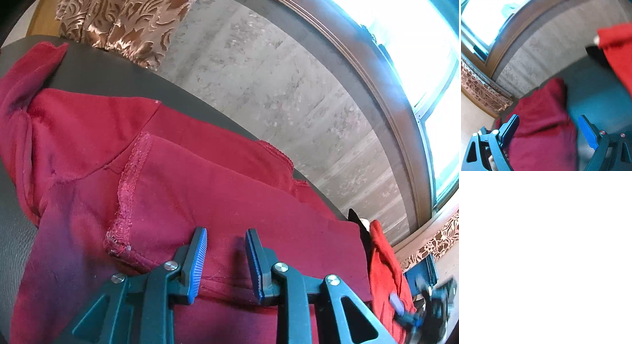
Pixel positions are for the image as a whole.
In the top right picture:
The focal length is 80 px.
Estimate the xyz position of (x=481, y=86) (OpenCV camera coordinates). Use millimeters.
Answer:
(-576, -7, 551)

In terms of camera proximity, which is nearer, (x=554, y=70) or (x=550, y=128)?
(x=550, y=128)

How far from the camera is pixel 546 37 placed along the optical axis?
421 millimetres

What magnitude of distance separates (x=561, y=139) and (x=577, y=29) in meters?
0.507

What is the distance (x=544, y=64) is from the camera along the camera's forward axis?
538mm

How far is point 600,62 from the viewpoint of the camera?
0.248 metres

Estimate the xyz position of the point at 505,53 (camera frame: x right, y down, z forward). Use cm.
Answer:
(-29.9, -23.9, 50.6)

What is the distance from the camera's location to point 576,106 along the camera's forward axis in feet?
0.695

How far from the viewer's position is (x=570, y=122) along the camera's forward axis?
0.592 feet

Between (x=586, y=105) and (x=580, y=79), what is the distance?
0.383ft

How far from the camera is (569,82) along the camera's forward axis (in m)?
0.305

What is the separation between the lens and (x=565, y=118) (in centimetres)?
19.2

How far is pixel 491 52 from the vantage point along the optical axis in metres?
0.497

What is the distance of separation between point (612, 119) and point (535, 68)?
535mm

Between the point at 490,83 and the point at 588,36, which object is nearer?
the point at 588,36

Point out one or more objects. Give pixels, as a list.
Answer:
- brighter red garment [630,63]

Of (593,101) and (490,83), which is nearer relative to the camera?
(593,101)

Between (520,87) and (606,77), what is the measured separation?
651mm
